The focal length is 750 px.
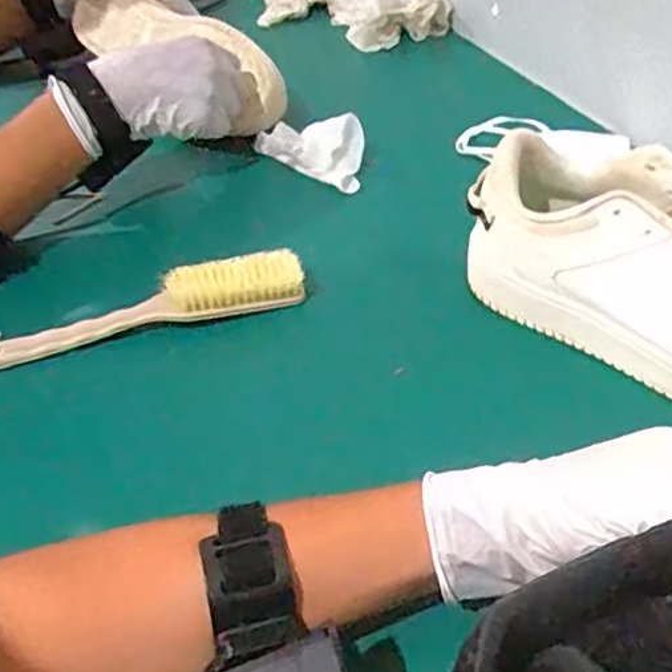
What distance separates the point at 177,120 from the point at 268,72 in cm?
13.0

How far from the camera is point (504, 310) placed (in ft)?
1.681

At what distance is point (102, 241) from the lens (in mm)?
644

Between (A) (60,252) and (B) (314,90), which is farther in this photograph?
(B) (314,90)

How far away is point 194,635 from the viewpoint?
0.337 meters

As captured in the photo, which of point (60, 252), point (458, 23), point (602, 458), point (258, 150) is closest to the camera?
point (602, 458)

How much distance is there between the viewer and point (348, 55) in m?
0.886

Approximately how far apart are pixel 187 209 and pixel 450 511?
0.425 m

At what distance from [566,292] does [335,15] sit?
59.2 centimetres

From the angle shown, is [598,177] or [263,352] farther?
[263,352]

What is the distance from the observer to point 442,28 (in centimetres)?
87.7

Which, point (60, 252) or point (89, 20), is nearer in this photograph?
point (60, 252)

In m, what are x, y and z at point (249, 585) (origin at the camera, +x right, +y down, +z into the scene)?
(-0.036, 0.104, 0.320)

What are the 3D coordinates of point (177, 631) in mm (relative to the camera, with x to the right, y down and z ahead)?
(-68, 128, 335)

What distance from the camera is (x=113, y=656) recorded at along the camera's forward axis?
329 mm

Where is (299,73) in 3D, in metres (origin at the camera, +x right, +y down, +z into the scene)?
(-0.043, -0.314, 0.901)

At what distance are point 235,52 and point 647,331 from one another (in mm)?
459

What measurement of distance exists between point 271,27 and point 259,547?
0.762 m

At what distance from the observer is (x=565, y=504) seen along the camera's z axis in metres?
0.323

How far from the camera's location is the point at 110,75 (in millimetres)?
598

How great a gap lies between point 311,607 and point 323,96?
0.693 metres

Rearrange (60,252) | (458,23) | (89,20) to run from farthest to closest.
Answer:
(458,23)
(89,20)
(60,252)

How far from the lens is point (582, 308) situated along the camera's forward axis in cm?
46.2
